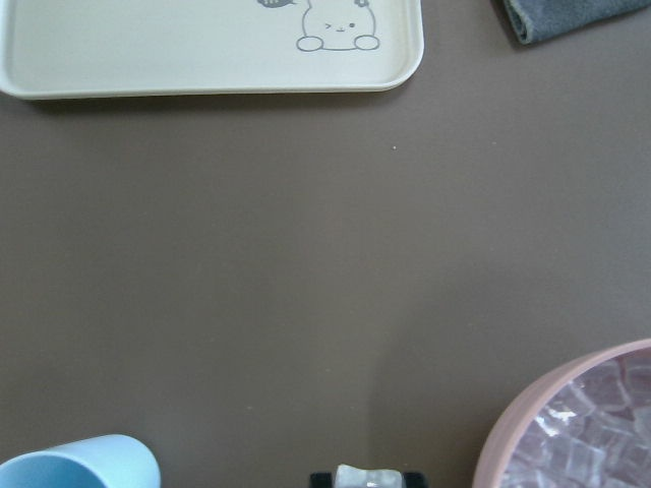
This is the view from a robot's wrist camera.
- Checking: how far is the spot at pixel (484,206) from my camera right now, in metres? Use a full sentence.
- The spot at pixel (484,206) appears at a camera distance of 0.327 m.
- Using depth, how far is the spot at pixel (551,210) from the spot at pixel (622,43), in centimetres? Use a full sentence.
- A string stretched from the spot at pixel (551,210) to the spot at pixel (622,43) would measure 14.4 cm.
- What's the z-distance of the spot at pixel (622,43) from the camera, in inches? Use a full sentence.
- Looking through the camera, the spot at pixel (622,43) is about 13.8 in away.
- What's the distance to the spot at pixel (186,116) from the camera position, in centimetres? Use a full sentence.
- Looking through the camera, the spot at pixel (186,116) is about 33.1 cm away.
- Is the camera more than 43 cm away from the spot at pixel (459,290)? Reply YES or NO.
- NO.
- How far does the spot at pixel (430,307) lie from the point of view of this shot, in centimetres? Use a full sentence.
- Along the camera's viewing axis, the spot at pixel (430,307) is 31.4 cm out.
